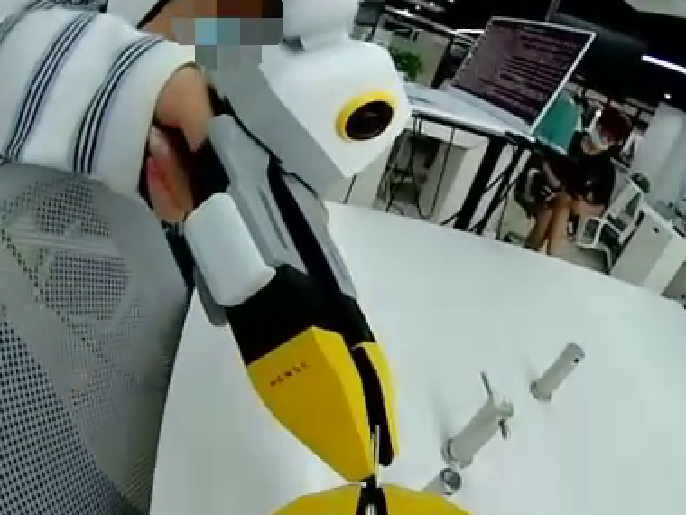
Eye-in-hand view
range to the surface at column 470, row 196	87.1 centimetres.
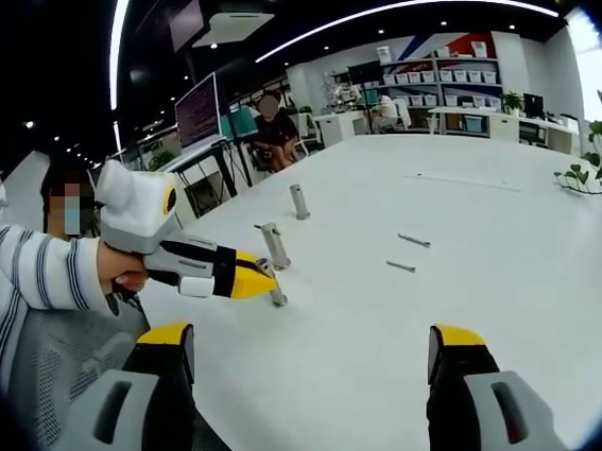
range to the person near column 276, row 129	215.9 centimetres.
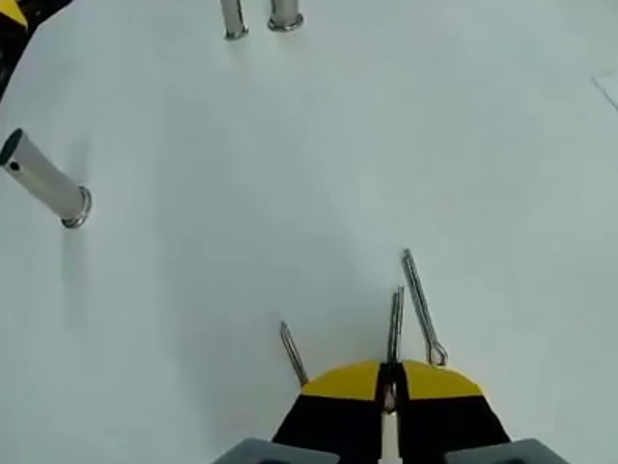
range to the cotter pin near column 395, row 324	13.0 centimetres.
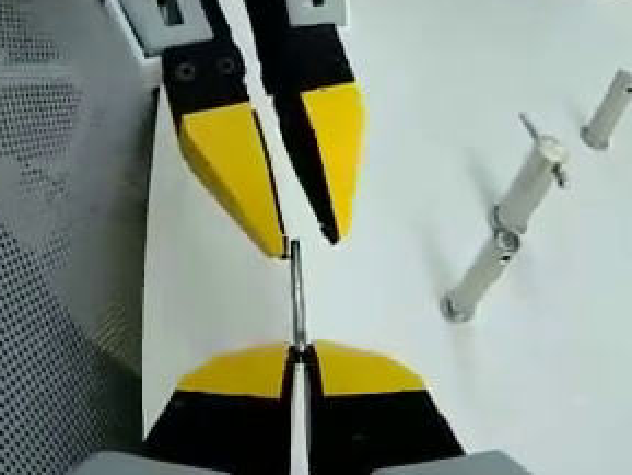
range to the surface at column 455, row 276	24.6 centimetres.
